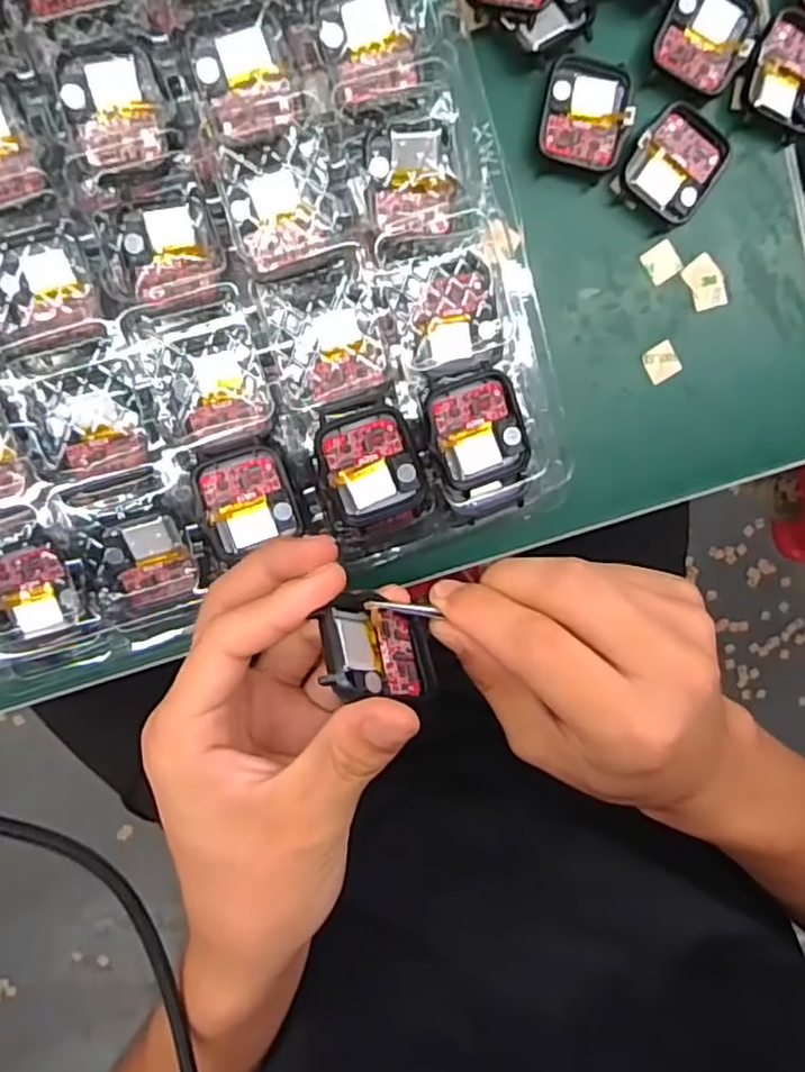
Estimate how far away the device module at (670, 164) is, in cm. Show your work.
Edge pixels: (697, 112), (632, 205)
Real size ≈ 4.9 cm
Apparent size = √((697 − 632)² + (205 − 112)²) = 113 px
Focal length ≈ 690 px
Depth = focal length × real size / apparent size = 690 × 4.9 / 113 = 29.9 cm
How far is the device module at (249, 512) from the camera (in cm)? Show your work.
Edge pixels: (221, 456), (257, 547)
Real size ≈ 3.9 cm
Apparent size = √((257 − 221)² + (547 − 456)²) = 98 px
Depth = focal length × real size / apparent size = 690 × 3.9 / 98 = 27.5 cm
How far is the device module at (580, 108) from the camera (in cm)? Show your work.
Edge pixels: (600, 62), (572, 168)
Real size ≈ 4.6 cm
Apparent size = √((600 − 572)² + (168 − 62)²) = 110 px
Depth = focal length × real size / apparent size = 690 × 4.6 / 110 = 28.9 cm
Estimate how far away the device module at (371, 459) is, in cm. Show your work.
Edge pixels: (359, 406), (393, 530)
Real size ≈ 5.2 cm
Apparent size = √((393 − 359)² + (530 − 406)²) = 129 px
Depth = focal length × real size / apparent size = 690 × 5.2 / 129 = 27.8 cm
